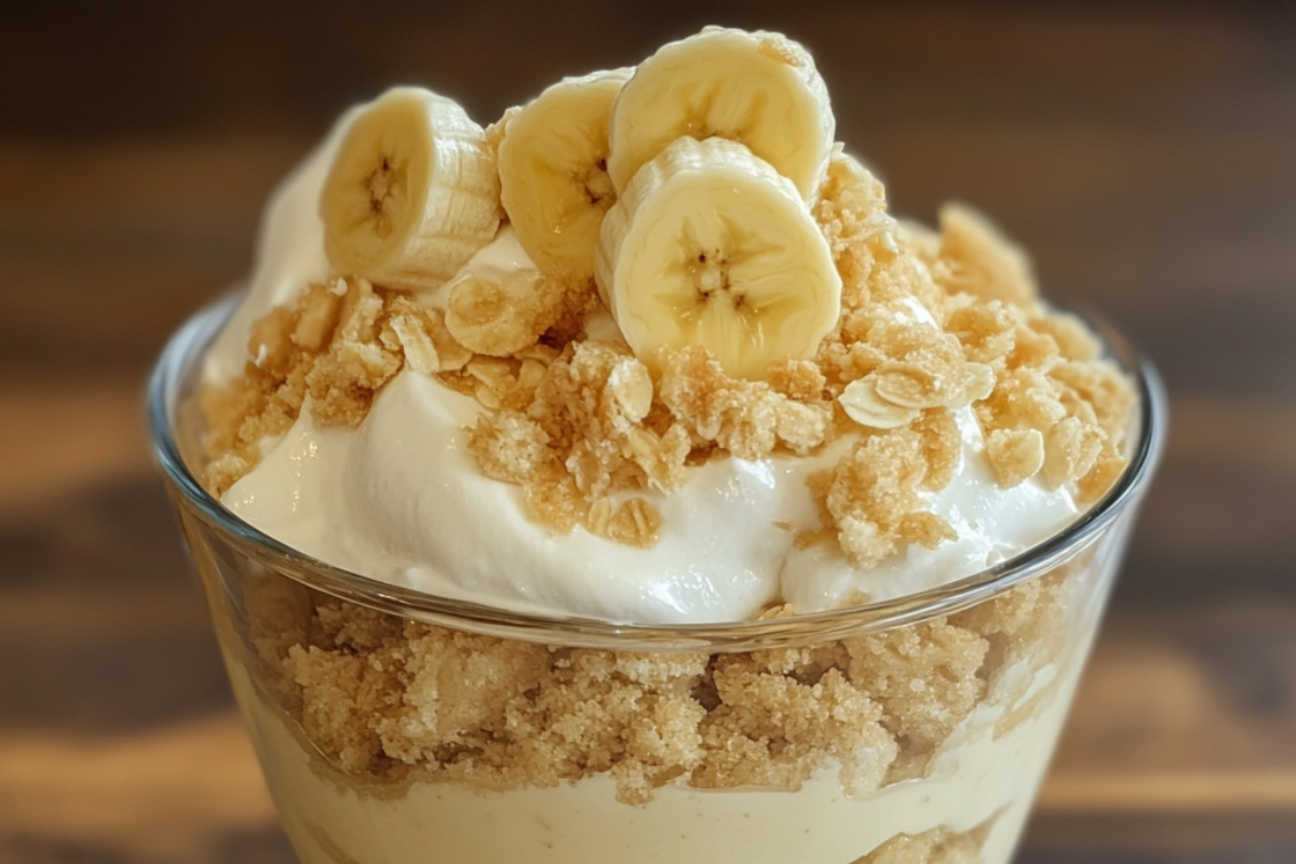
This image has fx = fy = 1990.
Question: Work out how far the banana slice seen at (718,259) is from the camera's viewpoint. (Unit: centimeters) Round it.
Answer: ~24 cm

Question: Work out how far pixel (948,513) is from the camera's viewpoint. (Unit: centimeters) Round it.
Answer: ~24 cm

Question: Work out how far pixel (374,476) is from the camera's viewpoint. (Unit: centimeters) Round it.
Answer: ~24 cm

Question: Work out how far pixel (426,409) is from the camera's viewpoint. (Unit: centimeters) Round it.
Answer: ~24 cm

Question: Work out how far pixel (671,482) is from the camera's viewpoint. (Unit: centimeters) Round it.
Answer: ~24 cm

